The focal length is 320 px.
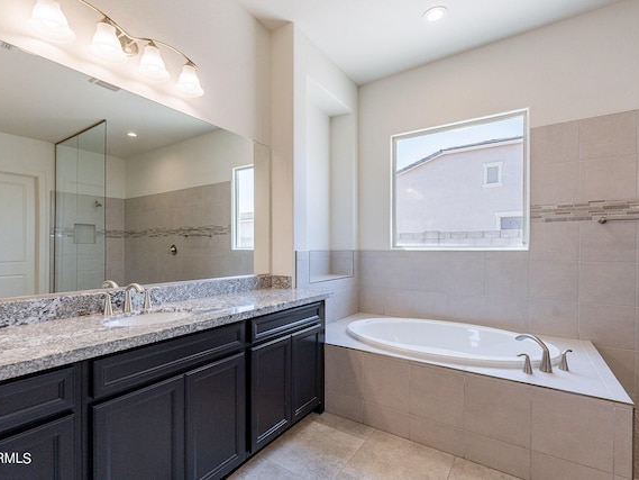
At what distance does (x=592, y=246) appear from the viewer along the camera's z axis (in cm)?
234

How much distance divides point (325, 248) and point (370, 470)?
2.02 m

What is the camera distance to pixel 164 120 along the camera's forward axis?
6.24ft

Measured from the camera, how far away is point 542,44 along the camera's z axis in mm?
2514

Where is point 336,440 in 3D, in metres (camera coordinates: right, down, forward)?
(0.10, 1.21, 1.96)

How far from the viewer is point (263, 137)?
2.53 meters

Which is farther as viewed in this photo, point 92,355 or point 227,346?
point 227,346

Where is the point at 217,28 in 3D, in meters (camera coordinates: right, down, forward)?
(-0.68, -1.40, 2.12)

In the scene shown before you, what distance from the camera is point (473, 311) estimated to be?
278cm

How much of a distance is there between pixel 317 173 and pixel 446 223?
1328 millimetres

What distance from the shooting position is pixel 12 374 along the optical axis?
85cm

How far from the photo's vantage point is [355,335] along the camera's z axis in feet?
7.94

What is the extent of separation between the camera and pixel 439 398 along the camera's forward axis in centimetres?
189

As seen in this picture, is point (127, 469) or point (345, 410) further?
point (345, 410)

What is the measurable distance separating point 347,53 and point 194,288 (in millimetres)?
2334

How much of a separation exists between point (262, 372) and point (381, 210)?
2066 mm

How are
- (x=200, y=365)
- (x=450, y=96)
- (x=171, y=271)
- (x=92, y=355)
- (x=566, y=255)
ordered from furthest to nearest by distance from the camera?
(x=450, y=96) → (x=566, y=255) → (x=171, y=271) → (x=200, y=365) → (x=92, y=355)

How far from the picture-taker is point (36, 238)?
1.36 m

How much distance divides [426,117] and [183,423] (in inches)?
117

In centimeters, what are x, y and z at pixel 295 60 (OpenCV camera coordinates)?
(-19, -140, 250)

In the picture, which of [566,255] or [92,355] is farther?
[566,255]

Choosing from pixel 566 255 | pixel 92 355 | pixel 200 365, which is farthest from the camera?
pixel 566 255

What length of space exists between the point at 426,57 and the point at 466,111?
0.61 m
